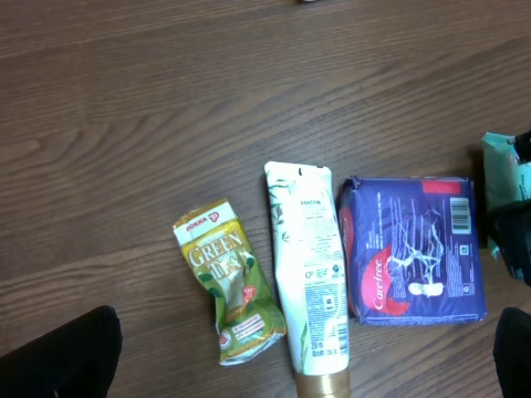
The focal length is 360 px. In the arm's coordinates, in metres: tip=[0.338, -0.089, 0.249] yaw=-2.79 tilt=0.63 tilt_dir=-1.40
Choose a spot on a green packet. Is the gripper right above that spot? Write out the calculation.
Green packet: pixel (250, 325)
Spot straight below the gripper: (267, 280)
Gap right in the image ~ -0.012 m
Gap up in the image ~ -0.034 m
Image right, in the arm's axes = (cos(yaw), sin(yaw)) = (cos(-2.79), sin(-2.79)) = (-0.939, -0.344)
Image up, in the arm's axes = (-sin(yaw), cos(yaw)) = (0.344, -0.939)
Move = gap right * image right + gap up * image up = -0.012 * (-0.939, -0.344) + (-0.034) * (0.344, -0.939) = (0.000, 0.036) m
Target = tip + move = (0.338, -0.089) + (0.000, 0.036) = (0.338, -0.053) m
Length of the move = sqrt(0.000**2 + 0.036**2) = 0.036 m
Lined up (within 0.02 m)? 0.036 >= 0.02, so no
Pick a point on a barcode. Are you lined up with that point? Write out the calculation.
Barcode: pixel (459, 202)
Spot straight below the gripper: (267, 280)
Gap right in the image ~ 0.169 m
Gap up in the image ~ 0.069 m
Image right, in the arm's axes = (cos(yaw), sin(yaw)) = (cos(-2.79), sin(-2.79)) = (-0.939, -0.344)
Image up, in the arm's axes = (-sin(yaw), cos(yaw)) = (0.344, -0.939)
Move = gap right * image right + gap up * image up = 0.169 * (-0.939, -0.344) + 0.069 * (0.344, -0.939) = (-0.135, -0.123) m
Target = tip + move = (0.338, -0.089) + (-0.135, -0.123) = (0.203, -0.212) m
Length of the move = sqrt((-0.135)**2 + (-0.123)**2) = 0.183 m
Lined up (within 0.02 m)? 0.183 >= 0.02, so no
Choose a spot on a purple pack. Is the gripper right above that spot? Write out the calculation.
Purple pack: pixel (407, 216)
Spot straight below the gripper: (267, 280)
Gap right in the image ~ 0.120 m
Gap up in the image ~ 0.056 m
Image right, in the arm's axes = (cos(yaw), sin(yaw)) = (cos(-2.79), sin(-2.79)) = (-0.939, -0.344)
Image up, in the arm's axes = (-sin(yaw), cos(yaw)) = (0.344, -0.939)
Move = gap right * image right + gap up * image up = 0.120 * (-0.939, -0.344) + 0.056 * (0.344, -0.939) = (-0.093, -0.094) m
Target = tip + move = (0.338, -0.089) + (-0.093, -0.094) = (0.245, -0.183) m
Length of the move = sqrt((-0.093)**2 + (-0.094)**2) = 0.132 m
Lined up (within 0.02 m)? 0.132 >= 0.02, so no
